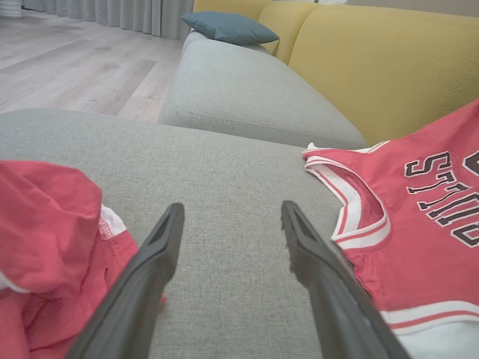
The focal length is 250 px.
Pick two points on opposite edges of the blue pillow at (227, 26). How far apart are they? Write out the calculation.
Actual size ≈ 65.1 cm
Opposite edges: (182, 17), (279, 38)
Size in pixels = √((279 − 182)² + (38 − 17)²) = 99 px
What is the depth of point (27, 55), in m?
1.56
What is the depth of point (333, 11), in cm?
109.1
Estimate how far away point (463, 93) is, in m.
0.52
